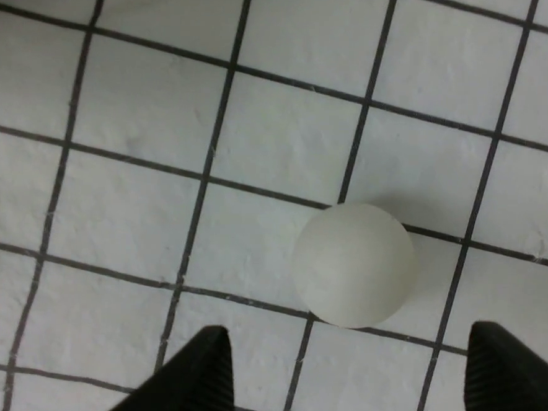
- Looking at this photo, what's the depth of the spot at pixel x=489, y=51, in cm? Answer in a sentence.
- The spot at pixel x=489, y=51 is at a depth of 19.3 cm.
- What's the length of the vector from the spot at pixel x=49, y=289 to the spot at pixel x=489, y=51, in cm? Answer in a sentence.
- The actual distance between the spot at pixel x=49, y=289 and the spot at pixel x=489, y=51 is close to 17.6 cm.
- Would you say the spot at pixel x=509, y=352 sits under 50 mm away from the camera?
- No
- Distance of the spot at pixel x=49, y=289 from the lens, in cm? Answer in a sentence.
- The spot at pixel x=49, y=289 lies at roughly 20.7 cm from the camera.
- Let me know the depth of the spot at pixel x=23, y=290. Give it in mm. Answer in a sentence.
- The z-distance from the camera to the spot at pixel x=23, y=290 is 207 mm.
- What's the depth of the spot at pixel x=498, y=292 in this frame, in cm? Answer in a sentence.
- The spot at pixel x=498, y=292 lies at roughly 19.7 cm from the camera.
